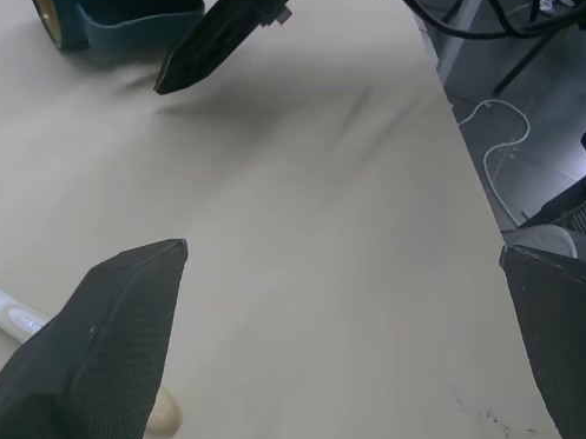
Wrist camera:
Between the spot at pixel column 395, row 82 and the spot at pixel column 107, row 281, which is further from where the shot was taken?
Ranking the spot at pixel column 107, row 281 and the spot at pixel column 395, row 82 by depth, the farther comes out as the spot at pixel column 395, row 82.
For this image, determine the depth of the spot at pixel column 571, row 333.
Seen from the camera, the spot at pixel column 571, row 333 lies at a depth of 2.9 in.
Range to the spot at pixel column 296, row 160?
Measured from the camera, the spot at pixel column 296, row 160 is 10.4 in away.
